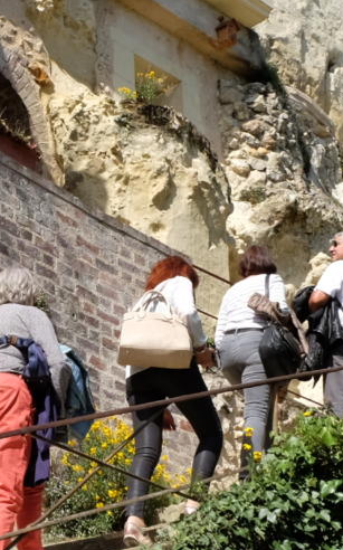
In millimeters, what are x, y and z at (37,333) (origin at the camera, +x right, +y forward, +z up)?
(-740, 8727, -323)

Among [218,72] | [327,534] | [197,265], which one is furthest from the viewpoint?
[218,72]

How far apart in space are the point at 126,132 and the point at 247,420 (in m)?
6.35

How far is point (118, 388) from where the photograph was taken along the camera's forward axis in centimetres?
1274

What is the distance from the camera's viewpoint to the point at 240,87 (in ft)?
59.4

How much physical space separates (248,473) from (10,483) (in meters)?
1.66

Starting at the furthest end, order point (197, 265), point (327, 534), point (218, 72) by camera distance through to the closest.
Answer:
point (218, 72) > point (197, 265) > point (327, 534)

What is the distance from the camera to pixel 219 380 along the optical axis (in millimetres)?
13626

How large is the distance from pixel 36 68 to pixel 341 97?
5.95 metres

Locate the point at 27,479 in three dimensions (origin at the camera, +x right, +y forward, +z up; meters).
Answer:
(-0.77, 8.49, -1.09)

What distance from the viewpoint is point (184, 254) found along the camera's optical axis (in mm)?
15091

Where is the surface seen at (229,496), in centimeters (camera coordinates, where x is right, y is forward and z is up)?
(32, 879, -123)

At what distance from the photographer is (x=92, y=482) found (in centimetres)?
1041

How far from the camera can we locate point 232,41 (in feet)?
58.3

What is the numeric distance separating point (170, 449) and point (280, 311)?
10.5 ft

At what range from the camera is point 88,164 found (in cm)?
1531

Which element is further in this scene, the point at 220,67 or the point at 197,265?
the point at 220,67

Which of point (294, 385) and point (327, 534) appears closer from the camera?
point (327, 534)

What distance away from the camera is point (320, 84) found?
2013 cm

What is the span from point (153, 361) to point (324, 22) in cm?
1224

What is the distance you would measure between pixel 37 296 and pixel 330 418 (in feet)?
11.5

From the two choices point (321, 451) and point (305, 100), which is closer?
point (321, 451)

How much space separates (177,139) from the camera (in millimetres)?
15683
